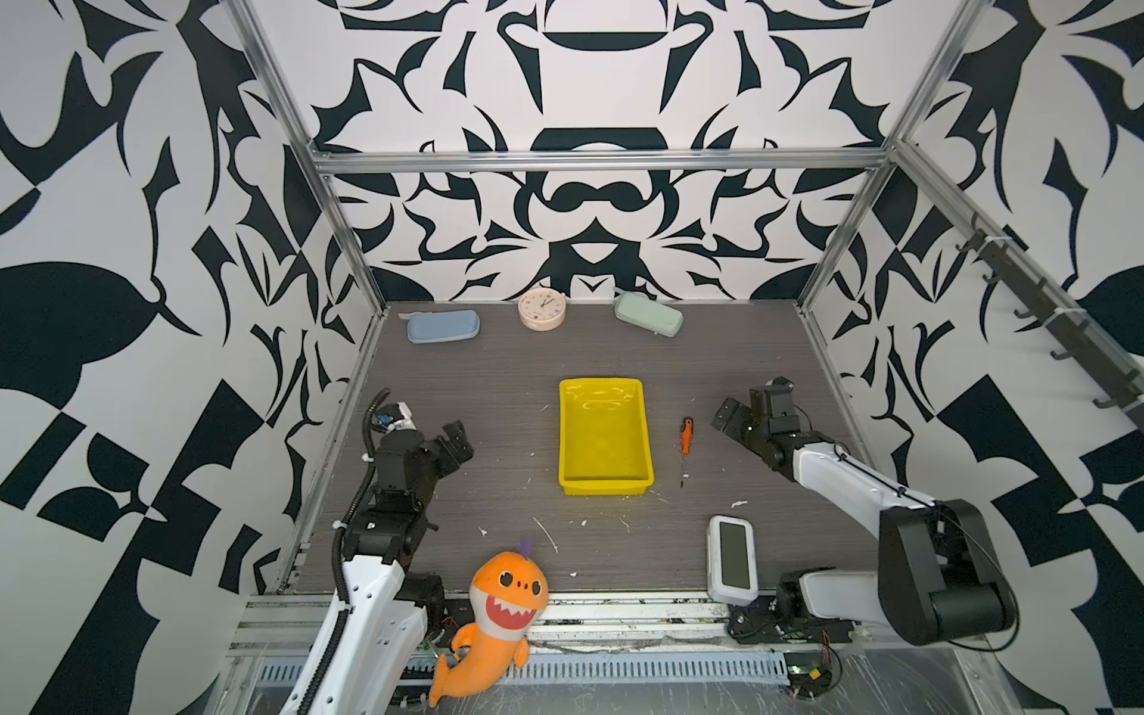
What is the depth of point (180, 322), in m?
0.649
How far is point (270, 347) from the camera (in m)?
0.857
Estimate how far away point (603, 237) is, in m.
1.126
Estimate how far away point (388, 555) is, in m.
0.530
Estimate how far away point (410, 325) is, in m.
1.154
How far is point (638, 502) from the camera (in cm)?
88.8
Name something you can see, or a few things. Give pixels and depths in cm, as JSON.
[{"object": "mint green zip case", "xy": [655, 316], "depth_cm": 118.3}, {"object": "pink round alarm clock", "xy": [541, 309], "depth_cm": 118.9}, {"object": "orange shark plush toy", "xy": [507, 591], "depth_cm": 70.6}, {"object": "blue zip case", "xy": [443, 325], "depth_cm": 115.1}]
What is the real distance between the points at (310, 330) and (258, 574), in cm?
47.4
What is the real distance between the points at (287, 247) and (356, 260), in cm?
22.7
